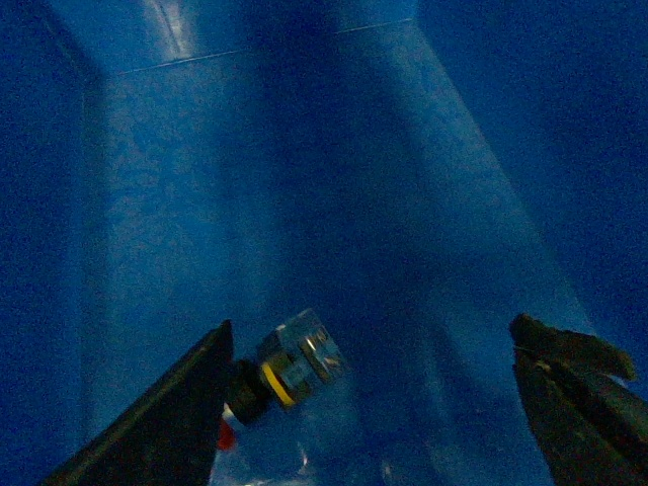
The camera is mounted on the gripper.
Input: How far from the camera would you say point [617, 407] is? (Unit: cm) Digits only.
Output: 7.3
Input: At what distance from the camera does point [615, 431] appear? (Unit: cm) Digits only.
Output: 7.0
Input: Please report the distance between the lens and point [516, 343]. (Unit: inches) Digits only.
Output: 5.9
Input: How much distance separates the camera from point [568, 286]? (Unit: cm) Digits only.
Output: 25.6
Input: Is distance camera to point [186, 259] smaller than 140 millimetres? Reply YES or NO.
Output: NO.
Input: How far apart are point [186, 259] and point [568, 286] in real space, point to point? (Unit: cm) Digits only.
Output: 24.9
